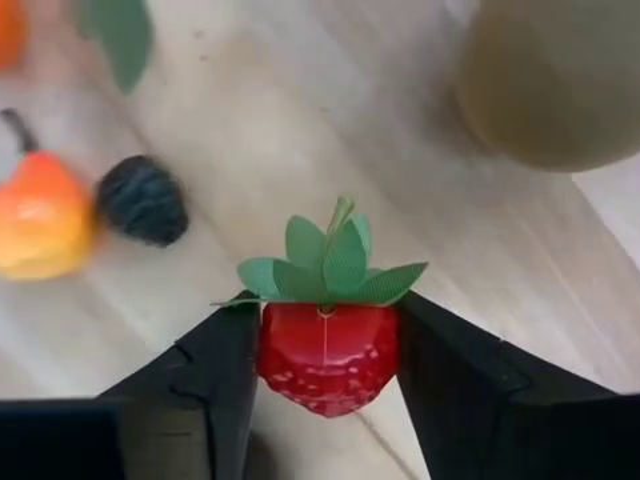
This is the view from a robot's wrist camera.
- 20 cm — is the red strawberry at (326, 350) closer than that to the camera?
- Yep
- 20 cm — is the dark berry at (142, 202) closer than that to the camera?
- Yep
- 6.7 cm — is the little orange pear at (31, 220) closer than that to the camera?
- Nope
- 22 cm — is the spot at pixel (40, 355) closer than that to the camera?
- Yep
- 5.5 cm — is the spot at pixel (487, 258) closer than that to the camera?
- Nope
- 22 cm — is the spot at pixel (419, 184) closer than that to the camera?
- Yep
